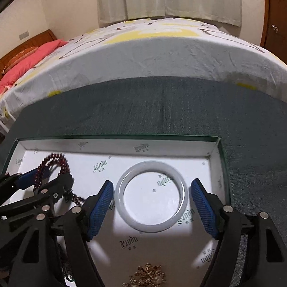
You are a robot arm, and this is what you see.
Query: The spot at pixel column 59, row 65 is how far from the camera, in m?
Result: 0.310 metres
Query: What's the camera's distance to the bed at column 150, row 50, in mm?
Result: 254 millimetres
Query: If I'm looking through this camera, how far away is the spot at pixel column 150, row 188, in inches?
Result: 5.1 inches
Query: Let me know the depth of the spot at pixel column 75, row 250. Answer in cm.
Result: 4.2 centimetres
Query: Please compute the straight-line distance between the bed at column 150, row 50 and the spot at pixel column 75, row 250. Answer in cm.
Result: 33.7 centimetres
